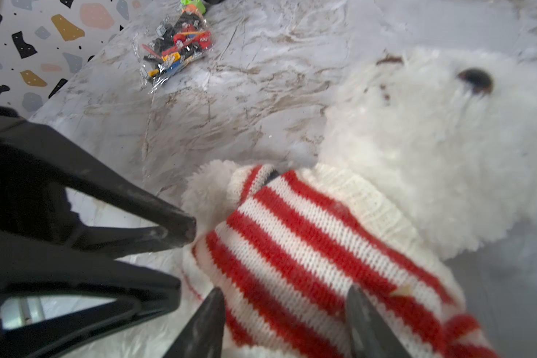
Lining the jaws up with the striped sweater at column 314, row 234 requires a translation of 14 millimeters right and 11 millimeters up.
From the fingertips, the distance to the teddy bear comes to 87 millimeters.
